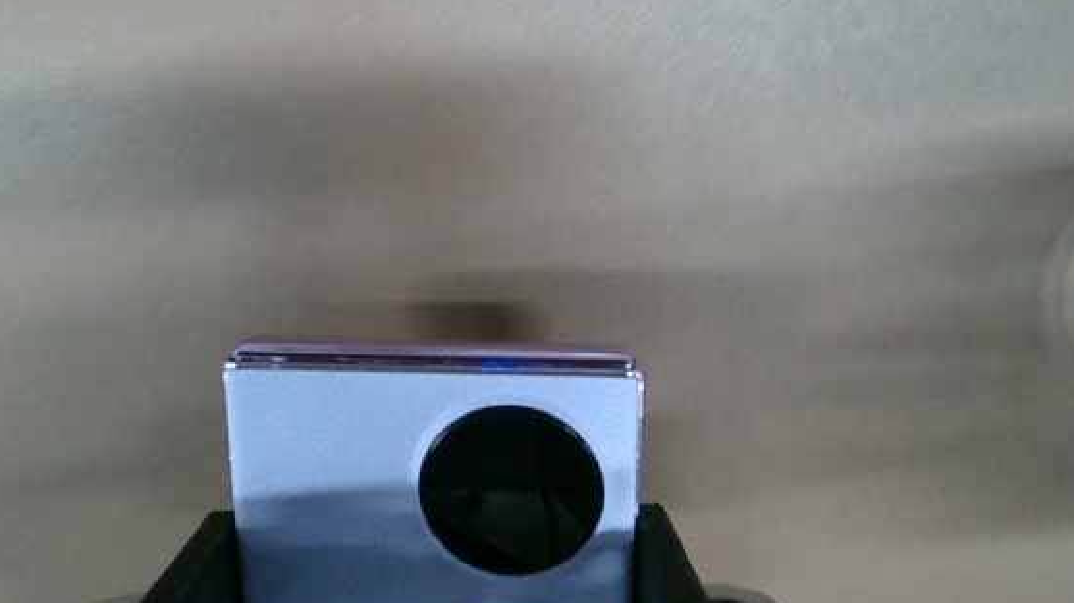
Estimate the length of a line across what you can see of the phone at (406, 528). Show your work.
True size ≈ 7.0 cm
Endpoints: (238, 528), (633, 528)
Apparent size = 633 - 238 = 395 px
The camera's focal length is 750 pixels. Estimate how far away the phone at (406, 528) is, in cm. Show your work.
Distance = focal length · true size / apparent size = 750 · 7.0 / 395 = 13.3 cm
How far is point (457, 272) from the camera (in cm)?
17.9
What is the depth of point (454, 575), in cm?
13.1
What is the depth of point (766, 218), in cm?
17.4
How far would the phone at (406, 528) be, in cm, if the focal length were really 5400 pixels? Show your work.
Distance = focal length · true size / apparent size = 5400 · 7.0 / 395 = 95.7 cm
